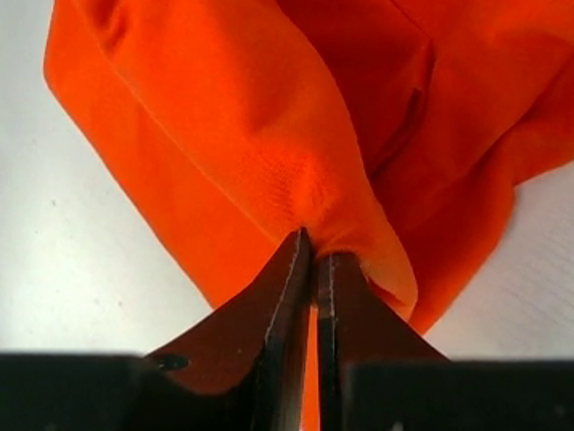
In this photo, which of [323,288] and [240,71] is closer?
[323,288]

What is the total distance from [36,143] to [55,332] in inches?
5.67

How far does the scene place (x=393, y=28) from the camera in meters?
0.218

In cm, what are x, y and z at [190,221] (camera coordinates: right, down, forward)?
(-4.5, 0.2, 30.7)

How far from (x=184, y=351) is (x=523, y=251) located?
0.530 ft

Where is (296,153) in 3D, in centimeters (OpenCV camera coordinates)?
(0.2, -1.5, 15.1)

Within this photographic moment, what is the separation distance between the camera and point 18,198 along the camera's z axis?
503 millimetres

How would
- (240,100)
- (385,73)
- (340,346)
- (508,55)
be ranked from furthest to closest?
(385,73) > (508,55) > (240,100) > (340,346)

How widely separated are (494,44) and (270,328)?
136mm

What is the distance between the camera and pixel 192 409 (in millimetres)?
42

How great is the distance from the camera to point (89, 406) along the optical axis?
0.034 meters

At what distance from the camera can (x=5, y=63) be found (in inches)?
18.71

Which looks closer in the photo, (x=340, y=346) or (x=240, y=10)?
(x=340, y=346)

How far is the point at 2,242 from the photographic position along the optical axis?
0.542 m

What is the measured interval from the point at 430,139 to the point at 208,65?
87 millimetres

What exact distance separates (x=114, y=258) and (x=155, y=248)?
0.048 metres

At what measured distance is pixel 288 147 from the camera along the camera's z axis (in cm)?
15.2

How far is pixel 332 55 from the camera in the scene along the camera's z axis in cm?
23.1

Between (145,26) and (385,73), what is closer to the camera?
(145,26)

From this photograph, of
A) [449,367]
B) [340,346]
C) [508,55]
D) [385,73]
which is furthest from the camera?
[385,73]

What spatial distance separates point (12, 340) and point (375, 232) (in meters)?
0.500

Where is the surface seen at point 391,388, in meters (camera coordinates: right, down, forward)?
(0.005, 0.009, 0.033)

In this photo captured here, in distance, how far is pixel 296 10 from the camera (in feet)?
0.772
